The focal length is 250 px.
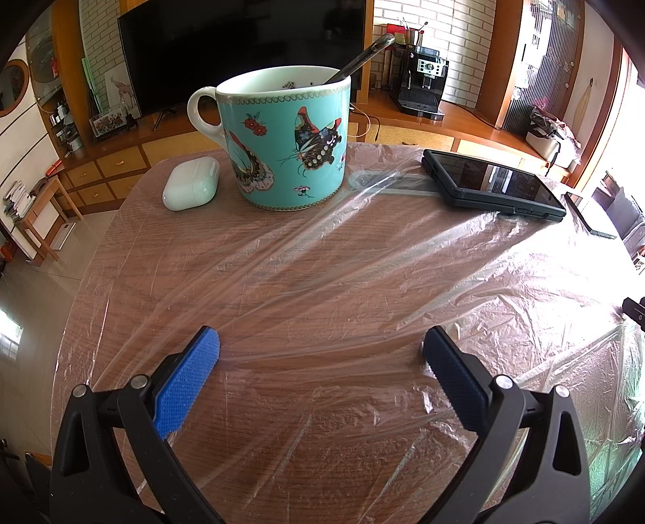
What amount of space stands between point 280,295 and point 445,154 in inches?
7.41

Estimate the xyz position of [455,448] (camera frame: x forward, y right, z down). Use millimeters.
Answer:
(79, 63, 86)

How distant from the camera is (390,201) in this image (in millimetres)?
168

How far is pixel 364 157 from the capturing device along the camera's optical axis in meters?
0.20

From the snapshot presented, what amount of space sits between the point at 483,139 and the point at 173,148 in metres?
1.55

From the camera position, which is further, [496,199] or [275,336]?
[496,199]

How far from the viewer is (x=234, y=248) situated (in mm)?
144

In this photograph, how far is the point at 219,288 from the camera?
0.13 metres

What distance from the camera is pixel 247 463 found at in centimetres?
7.8

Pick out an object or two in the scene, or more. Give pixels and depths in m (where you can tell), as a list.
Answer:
- turquoise butterfly mug (282, 141): 0.121 m
- spoon (359, 59): 0.100 m
- dark phone (492, 186): 0.165 m
- wooden tabletop (96, 258)
- white earbud case (192, 184): 0.160 m

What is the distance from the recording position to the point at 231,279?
132mm

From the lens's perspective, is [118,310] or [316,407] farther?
[118,310]

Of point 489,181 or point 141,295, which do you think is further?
point 489,181

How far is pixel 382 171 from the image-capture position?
189mm

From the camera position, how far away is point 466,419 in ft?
0.20

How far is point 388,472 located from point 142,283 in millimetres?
171

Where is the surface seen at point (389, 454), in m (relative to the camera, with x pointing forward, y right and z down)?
(0.081, 0.030, 0.082)

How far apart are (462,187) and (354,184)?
83 millimetres
